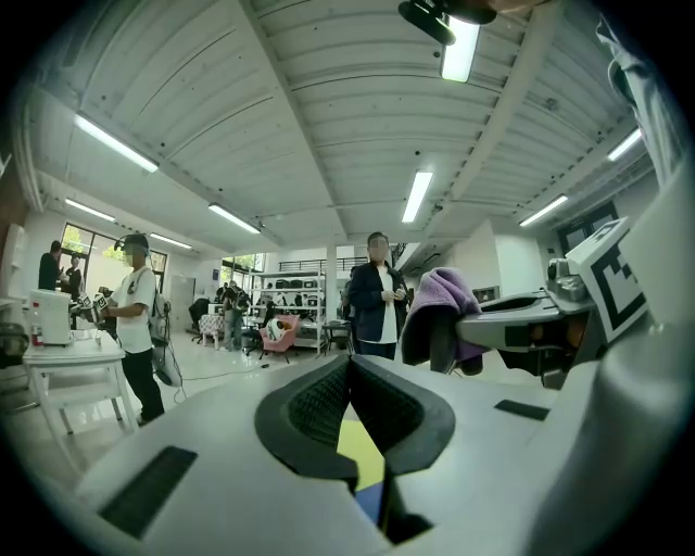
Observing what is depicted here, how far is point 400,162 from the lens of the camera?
80.53 inches

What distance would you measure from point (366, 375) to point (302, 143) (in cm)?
214.9

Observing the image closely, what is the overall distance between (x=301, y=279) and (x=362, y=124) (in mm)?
3574

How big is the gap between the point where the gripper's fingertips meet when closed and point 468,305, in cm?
12.8

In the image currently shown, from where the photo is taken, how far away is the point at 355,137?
1673 mm

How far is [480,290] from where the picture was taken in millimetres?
3505

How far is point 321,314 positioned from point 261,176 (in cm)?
335.7

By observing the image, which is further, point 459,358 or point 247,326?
point 247,326

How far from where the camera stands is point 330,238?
4.61 m

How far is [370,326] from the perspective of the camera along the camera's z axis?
1325 mm

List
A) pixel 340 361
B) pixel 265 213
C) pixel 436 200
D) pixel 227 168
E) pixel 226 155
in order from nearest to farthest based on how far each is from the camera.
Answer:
pixel 340 361 < pixel 226 155 < pixel 227 168 < pixel 436 200 < pixel 265 213

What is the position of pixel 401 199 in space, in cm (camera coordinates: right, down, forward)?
(103.7, -144.0, 289.3)

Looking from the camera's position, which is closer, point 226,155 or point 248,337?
point 226,155

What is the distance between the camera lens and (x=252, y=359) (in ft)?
9.26

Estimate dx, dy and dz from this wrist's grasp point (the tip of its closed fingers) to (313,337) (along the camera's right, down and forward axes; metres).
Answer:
(-0.895, 1.604, 4.005)

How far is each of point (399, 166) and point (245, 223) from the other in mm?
2885

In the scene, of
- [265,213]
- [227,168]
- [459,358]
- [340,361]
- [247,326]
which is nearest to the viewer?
[340,361]

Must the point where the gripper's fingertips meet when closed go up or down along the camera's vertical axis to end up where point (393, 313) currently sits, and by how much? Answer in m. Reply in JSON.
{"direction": "down", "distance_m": 0.278}

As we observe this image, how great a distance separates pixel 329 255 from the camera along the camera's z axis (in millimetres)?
4549

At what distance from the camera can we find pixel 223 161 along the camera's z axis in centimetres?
174.1

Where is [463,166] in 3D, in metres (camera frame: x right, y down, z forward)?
(1.784, -1.659, 1.938)

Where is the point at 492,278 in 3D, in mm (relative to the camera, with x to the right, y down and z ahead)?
(3443, 98, 3136)

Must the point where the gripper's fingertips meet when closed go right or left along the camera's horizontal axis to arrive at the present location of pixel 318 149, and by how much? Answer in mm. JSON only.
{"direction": "left", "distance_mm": 378}

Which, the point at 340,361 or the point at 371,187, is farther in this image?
the point at 371,187

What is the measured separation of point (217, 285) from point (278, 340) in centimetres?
374.0

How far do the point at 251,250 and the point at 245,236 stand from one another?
2.472ft

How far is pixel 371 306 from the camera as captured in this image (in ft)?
4.35
